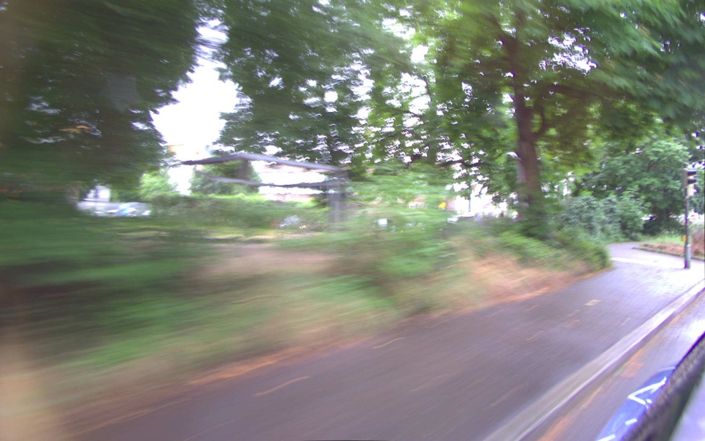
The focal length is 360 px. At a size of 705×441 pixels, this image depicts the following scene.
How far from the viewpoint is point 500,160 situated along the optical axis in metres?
22.6

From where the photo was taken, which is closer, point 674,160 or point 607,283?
point 607,283

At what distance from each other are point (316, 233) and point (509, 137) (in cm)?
1732

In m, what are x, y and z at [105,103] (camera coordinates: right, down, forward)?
(-2.19, -0.98, 3.29)

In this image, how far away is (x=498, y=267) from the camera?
7.75 metres

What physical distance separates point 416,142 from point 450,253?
2101 centimetres

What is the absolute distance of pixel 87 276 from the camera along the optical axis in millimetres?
3071

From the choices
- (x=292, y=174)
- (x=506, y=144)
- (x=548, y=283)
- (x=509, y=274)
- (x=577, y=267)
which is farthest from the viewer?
(x=292, y=174)

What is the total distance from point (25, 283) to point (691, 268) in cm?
1637

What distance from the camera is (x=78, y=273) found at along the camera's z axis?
9.79 feet

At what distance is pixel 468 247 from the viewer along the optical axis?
7488 millimetres

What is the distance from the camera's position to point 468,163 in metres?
22.8

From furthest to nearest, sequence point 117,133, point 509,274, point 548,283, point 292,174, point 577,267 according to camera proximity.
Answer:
1. point 292,174
2. point 577,267
3. point 548,283
4. point 509,274
5. point 117,133

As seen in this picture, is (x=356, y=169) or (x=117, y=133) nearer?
(x=117, y=133)

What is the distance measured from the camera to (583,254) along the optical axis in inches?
407

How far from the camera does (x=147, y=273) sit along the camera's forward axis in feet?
13.2

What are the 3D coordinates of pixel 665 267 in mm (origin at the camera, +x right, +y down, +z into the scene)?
(9832, 1535, 11284)

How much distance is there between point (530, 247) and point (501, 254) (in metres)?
1.18

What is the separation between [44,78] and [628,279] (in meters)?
11.3

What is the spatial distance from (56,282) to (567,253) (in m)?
10.7

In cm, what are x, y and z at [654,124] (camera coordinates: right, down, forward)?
(1056, -303, 1255)

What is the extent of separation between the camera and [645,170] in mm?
23011

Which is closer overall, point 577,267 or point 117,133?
point 117,133
